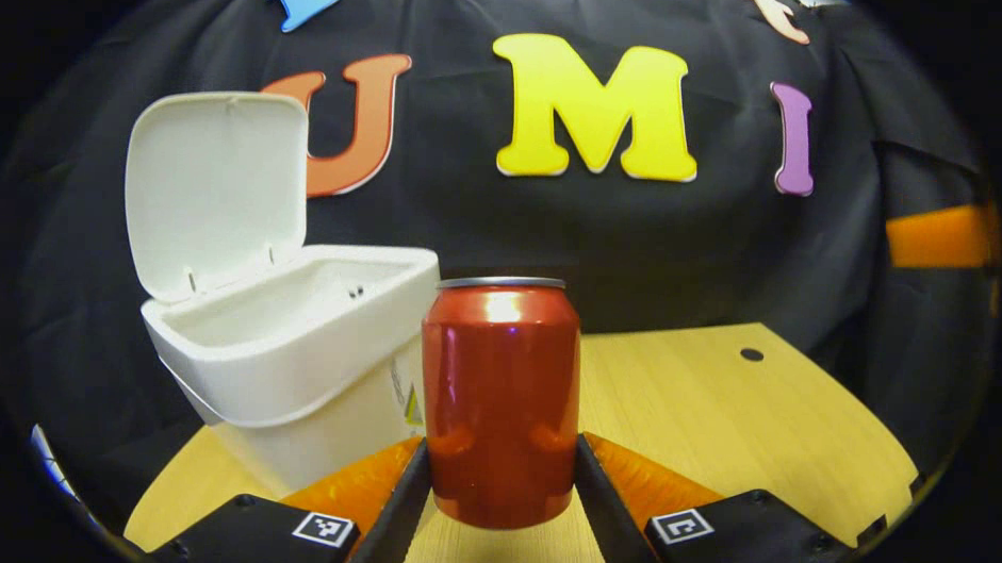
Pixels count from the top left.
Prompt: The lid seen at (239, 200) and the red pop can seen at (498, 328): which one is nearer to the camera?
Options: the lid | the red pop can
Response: the red pop can

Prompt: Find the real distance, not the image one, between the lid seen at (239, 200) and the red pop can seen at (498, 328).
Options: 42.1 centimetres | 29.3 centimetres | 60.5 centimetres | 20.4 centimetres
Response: 29.3 centimetres

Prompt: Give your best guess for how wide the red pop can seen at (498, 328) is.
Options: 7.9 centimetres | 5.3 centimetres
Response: 5.3 centimetres

